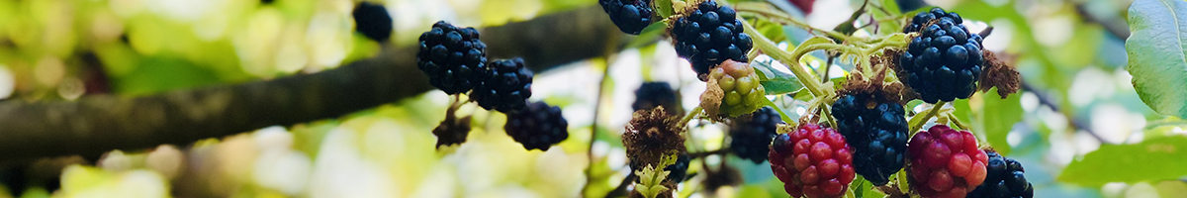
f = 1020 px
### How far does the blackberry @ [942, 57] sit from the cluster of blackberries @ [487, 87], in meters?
approx. 0.123 m

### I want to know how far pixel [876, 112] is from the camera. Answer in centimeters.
approx. 21.6 cm

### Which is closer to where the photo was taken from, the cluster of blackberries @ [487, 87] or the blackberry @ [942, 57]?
the blackberry

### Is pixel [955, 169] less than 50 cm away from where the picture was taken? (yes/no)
yes

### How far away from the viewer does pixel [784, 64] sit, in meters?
approx. 0.243 m

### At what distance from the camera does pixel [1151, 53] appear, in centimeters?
approx. 22.3 cm

